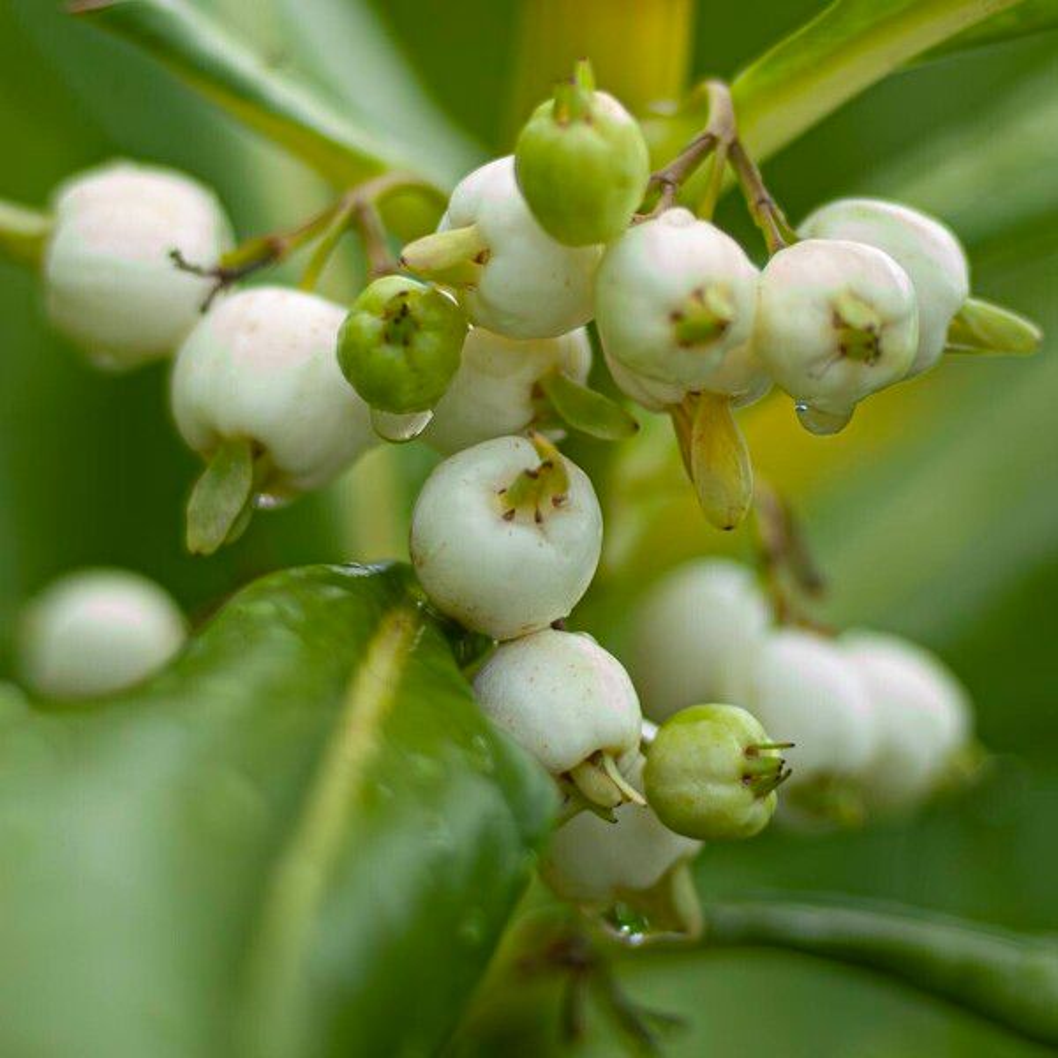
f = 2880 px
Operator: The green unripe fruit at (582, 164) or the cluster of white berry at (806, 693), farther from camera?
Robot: The cluster of white berry
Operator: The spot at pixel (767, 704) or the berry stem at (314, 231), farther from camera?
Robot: The spot at pixel (767, 704)
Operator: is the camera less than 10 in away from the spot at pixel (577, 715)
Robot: Yes
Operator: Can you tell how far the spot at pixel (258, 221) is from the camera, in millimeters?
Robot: Roughly 260 mm
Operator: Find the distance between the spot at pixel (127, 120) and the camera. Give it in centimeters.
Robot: Roughly 28.0 cm
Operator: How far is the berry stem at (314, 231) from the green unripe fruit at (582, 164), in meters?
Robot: Roughly 0.037 m
